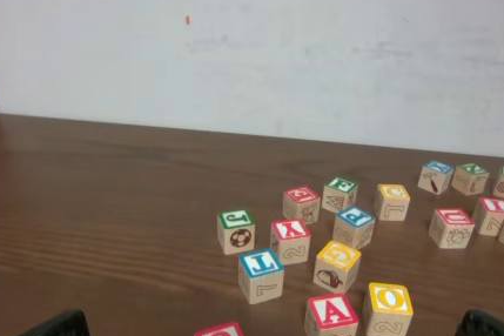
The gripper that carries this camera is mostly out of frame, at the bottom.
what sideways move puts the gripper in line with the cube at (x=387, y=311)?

Lining my fingers up with the cube at (x=387, y=311) takes a sideways move of 3 in right.

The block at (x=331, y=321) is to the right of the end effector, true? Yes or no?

Yes.

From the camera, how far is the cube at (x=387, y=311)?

The camera's distance to the cube at (x=387, y=311) comes out to 11 in.

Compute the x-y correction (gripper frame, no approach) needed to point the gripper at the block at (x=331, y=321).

To line the gripper up with the block at (x=331, y=321) in its own frame, it should move 2 in right and 5 in down.

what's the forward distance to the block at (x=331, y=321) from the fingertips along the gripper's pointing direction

For the fingertips to be even with the block at (x=331, y=321), the arm must advance 5 in.

